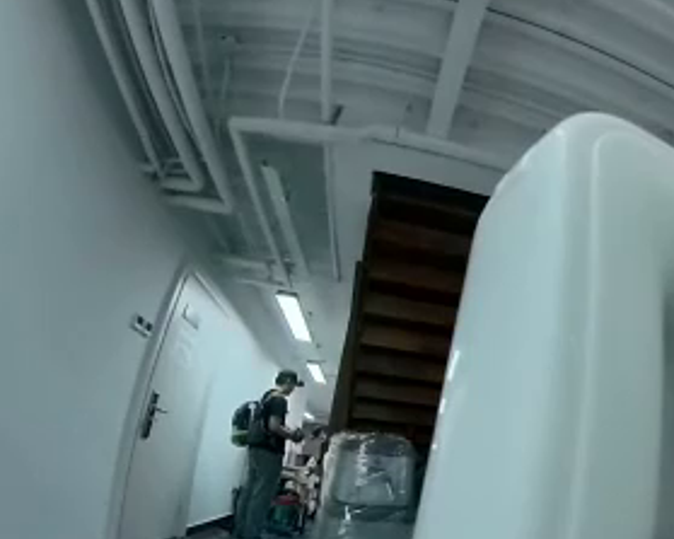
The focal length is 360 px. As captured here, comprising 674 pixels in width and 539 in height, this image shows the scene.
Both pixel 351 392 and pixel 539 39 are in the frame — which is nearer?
pixel 539 39

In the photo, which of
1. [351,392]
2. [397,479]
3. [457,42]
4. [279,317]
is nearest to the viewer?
[457,42]

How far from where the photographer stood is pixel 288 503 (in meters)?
3.879

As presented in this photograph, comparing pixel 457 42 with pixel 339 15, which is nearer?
pixel 457 42

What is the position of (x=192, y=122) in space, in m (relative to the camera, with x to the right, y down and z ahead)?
(-0.784, -0.768, 1.997)

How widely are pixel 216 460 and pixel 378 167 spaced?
131.50 inches

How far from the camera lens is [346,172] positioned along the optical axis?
2.164m

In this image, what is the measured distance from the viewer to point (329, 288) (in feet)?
11.699

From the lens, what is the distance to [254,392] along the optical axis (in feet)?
15.225

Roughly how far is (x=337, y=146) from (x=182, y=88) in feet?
2.713

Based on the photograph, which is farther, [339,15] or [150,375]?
[150,375]

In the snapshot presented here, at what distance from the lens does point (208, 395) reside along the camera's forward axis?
3527 mm

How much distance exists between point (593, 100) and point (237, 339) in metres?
3.810

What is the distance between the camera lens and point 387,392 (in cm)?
302.3

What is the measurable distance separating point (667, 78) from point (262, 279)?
336.4 centimetres

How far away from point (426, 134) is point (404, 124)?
0.249 m

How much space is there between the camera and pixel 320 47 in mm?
1805

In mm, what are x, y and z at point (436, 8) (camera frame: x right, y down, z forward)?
(347, -1189, 1484)

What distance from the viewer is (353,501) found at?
191.8cm

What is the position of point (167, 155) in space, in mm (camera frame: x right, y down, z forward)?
(-1046, -690, 2325)

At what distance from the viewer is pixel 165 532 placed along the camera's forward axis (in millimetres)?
2642

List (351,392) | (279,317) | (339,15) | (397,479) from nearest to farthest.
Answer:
(339,15), (397,479), (351,392), (279,317)

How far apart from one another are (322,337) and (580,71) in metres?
4.088
